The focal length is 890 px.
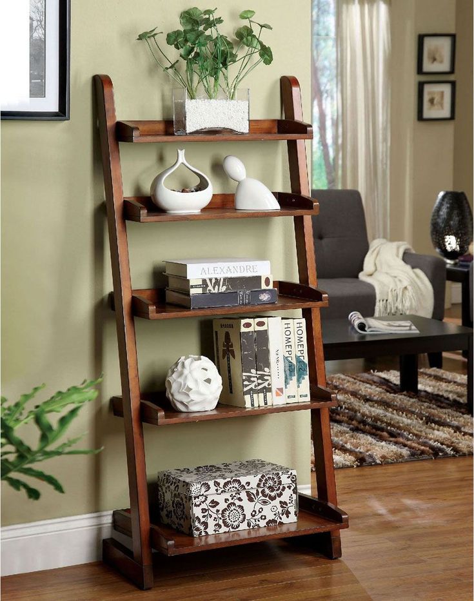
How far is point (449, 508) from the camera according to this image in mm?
3061

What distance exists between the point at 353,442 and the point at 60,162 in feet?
6.31

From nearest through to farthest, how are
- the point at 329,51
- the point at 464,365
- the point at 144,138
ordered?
1. the point at 144,138
2. the point at 464,365
3. the point at 329,51

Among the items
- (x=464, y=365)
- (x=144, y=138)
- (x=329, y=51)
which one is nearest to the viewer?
(x=144, y=138)

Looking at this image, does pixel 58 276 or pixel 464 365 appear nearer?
pixel 58 276

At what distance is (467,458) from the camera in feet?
12.0

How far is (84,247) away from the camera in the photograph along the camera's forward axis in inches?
101

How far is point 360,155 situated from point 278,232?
495 cm

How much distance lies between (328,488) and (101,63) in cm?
141

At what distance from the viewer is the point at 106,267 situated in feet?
8.48

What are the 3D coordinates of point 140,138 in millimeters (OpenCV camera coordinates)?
(-254, -427, 2342)

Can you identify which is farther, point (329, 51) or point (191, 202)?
point (329, 51)

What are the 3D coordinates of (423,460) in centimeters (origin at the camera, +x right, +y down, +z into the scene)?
(77, 66, 364)

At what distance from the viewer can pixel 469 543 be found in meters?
2.75

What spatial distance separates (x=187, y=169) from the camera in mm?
2637

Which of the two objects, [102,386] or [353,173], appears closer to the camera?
[102,386]

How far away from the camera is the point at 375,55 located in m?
7.48

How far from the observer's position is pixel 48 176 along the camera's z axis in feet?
8.16

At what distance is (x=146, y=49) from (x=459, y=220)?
4327 millimetres

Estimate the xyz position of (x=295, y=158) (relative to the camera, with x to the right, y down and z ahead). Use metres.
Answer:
(0.18, -0.43, 2.68)

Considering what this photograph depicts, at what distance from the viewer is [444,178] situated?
25.8 feet

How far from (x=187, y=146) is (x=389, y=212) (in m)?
5.30

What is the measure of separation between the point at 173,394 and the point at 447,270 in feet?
12.4
